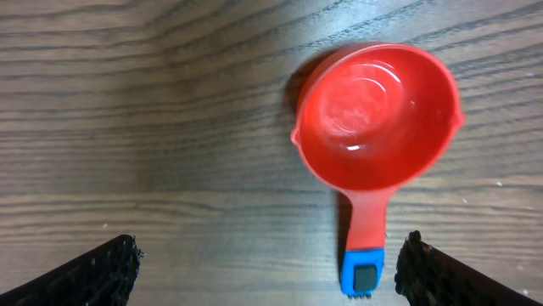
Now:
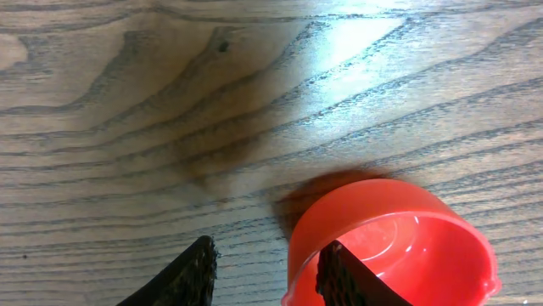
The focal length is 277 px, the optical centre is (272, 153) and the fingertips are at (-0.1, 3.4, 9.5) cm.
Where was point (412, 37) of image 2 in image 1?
out of view
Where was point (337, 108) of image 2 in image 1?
[341, 3]
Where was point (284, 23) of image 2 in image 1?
out of view
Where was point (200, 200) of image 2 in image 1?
[229, 86]
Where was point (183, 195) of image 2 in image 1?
[216, 82]
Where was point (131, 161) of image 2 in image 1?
[175, 53]
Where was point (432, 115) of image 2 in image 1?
[421, 8]
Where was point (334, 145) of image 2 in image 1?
[339, 37]
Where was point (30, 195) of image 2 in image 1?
[97, 83]
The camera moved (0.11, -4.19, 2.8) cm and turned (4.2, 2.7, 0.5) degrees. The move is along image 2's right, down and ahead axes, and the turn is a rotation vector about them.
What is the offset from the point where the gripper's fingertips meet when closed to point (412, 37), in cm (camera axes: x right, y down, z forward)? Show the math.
Same point in image 1: out of view, so can't triangulate
Depth by eye ≈ 9.3 cm
Right of the camera = (x - centre x) * depth / focal length = (412 - 272) * 9.3 / 277 = 4.7 cm
Down from the camera = (y - centre y) * depth / focal length = (37 - 153) * 9.3 / 277 = -3.9 cm
Offset = (right, down, depth) - fingertips = (4.7, -3.9, 9.3) - (-0.1, 3.4, 9.5) = (4.8, -7.3, -0.2) cm
Would closing now pinch that exact spot? no
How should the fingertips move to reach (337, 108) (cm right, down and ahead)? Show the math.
Same point in image 1: (341, 3)
Lens distortion: small
Corrected for the turn = (341, 3) rotated by (-4.2, -2.7, -0.5) degrees = (324, 29)
Parallax in y = 29 - 108 = -79 px
Pixels from centre = 29 - 153 = -124 px
Depth = (focal length * move down - pixels from centre * move ahead) / parallax = (277 * (-4.19) - (-124) * 2.8) / (-79) = (-1160.63 - (-347.2)) / (-79) = -813.43 / (-79) = 10.3 cm
Right of the camera = (x - centre x) * depth / focal length = (337 - 272) * 10.3 / 277 = 2.4 cm
Down from the camera = (y - centre y) * depth / focal length = (108 - 153) * 10.3 / 277 = -1.7 cm
Offset = (right, down, depth) - fingertips = (2.4, -1.7, 10.3) - (-0.1, 3.4, 9.5) = (2.5, -5.1, 0.8) cm
Would closing now pinch that exact spot? no
